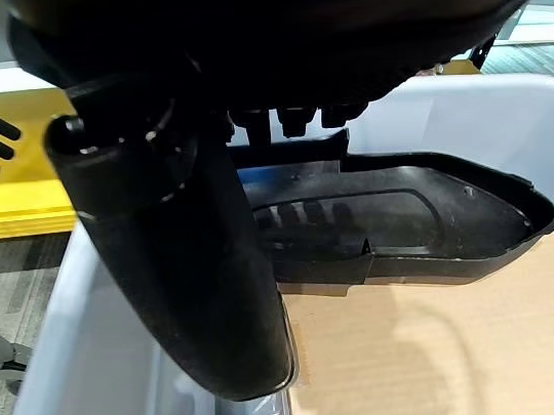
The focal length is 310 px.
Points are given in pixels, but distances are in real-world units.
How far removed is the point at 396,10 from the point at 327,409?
0.20 m

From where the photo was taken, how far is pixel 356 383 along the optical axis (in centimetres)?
19.5

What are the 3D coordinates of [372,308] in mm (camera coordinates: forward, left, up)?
(230, -71, -76)

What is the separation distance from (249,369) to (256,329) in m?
0.01

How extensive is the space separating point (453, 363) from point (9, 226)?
69.8cm

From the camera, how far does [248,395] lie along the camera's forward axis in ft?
0.31

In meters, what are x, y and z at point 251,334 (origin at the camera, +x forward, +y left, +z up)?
(0.081, 0.007, -0.034)

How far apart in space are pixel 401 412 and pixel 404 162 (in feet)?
0.59

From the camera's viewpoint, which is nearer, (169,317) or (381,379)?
(169,317)

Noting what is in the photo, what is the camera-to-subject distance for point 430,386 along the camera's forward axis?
0.19 metres

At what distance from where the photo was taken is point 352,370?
7.89 inches

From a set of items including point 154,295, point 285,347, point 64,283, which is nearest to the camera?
point 154,295

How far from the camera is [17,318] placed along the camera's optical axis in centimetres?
64.3

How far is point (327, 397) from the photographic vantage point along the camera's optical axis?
189mm

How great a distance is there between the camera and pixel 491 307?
232mm

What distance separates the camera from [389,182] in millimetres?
238

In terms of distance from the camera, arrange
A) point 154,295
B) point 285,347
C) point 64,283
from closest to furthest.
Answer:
point 154,295, point 285,347, point 64,283

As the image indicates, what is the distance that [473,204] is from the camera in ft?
0.75

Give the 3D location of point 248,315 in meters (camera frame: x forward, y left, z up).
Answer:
(0.078, 0.007, -0.028)

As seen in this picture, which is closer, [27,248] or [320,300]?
[320,300]

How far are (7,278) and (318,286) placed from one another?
83.0cm

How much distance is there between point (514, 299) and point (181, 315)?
26.4cm

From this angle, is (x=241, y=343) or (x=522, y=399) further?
(x=522, y=399)
